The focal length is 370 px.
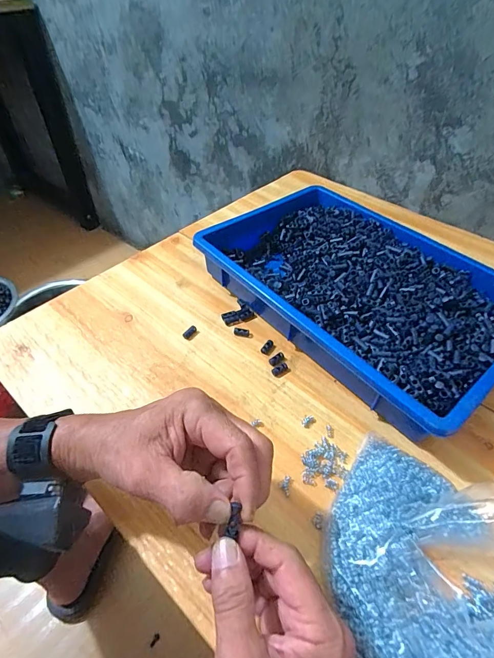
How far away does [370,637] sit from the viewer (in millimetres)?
236

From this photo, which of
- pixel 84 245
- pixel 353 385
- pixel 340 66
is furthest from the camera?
pixel 84 245

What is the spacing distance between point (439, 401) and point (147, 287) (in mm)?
378

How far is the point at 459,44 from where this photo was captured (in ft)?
1.616

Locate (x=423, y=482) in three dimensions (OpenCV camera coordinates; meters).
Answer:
(0.148, 0.129, 0.311)

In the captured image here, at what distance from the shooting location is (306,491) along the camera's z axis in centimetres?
32.5

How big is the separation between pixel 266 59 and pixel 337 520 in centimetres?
75.5

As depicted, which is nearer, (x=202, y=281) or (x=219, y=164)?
(x=202, y=281)

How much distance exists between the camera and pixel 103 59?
0.989 metres

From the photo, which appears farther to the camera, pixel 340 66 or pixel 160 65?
pixel 160 65

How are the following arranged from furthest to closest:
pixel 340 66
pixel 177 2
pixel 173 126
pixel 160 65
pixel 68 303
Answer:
pixel 173 126 → pixel 160 65 → pixel 177 2 → pixel 340 66 → pixel 68 303

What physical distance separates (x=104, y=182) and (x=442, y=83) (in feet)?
3.886

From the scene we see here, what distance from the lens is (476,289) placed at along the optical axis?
1.476ft

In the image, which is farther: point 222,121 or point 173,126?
point 173,126

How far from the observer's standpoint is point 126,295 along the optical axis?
0.500 m

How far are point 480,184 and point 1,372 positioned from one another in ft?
2.302

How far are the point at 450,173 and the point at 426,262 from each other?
0.755 feet

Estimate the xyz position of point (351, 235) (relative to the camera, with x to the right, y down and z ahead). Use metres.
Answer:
(0.145, -0.129, 0.518)

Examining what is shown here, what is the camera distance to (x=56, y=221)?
164.7 centimetres

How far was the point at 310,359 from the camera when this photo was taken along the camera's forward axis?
426 millimetres

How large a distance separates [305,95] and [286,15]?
0.117 metres

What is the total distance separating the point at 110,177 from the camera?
1.332 m

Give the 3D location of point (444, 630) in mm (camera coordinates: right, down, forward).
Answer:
(134, 205, 250)
